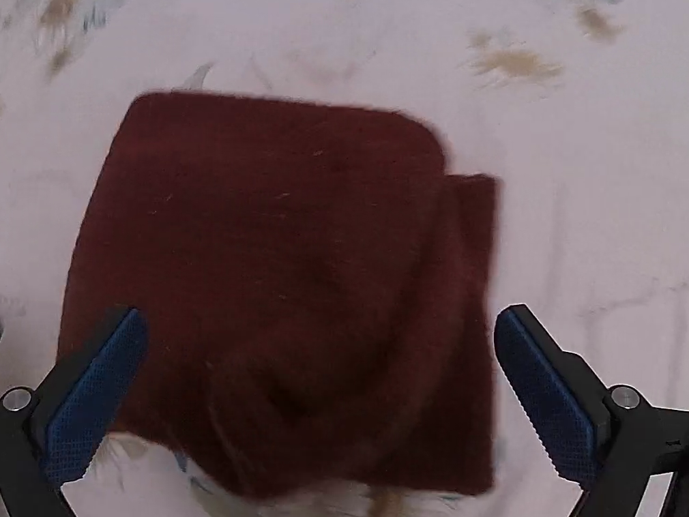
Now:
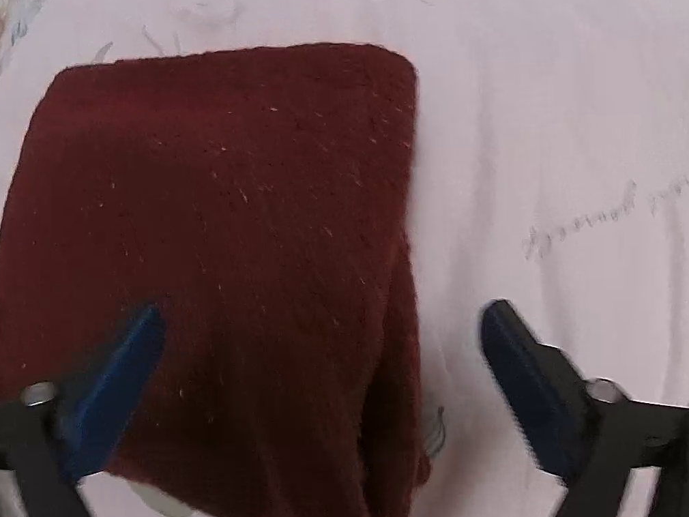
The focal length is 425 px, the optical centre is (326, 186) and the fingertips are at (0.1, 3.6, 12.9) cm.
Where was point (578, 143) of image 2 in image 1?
[621, 242]
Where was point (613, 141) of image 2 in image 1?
[645, 243]
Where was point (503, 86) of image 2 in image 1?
[573, 188]
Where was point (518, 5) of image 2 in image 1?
[592, 118]
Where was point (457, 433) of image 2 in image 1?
[519, 464]
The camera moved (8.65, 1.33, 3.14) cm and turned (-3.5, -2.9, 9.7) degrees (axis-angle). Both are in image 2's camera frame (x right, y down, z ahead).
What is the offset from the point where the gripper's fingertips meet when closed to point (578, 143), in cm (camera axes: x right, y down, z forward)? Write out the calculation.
In image 1: (621, 242)
Lens distortion: too large to triangulate
Depth ≈ 21.2 cm
Right of the camera ≈ 14.5 cm
Down from the camera ≈ -2.4 cm
Offset = (right, down, depth) - fingertips = (14.5, -2.4, 21.2) - (0.1, 3.6, 12.9) = (14.4, -6.0, 8.3) cm
If I closed now, would that point be between the fingertips? no
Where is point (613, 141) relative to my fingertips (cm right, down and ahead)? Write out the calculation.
In image 1: (645, 243)
Lens distortion: too large to triangulate
Depth ≈ 20.7 cm
Right of the camera ≈ 16.9 cm
Down from the camera ≈ -2.6 cm
Offset = (right, down, depth) - fingertips = (16.9, -2.6, 20.7) - (0.1, 3.6, 12.9) = (16.8, -6.2, 7.8) cm
If I closed now, would that point be between the fingertips? no
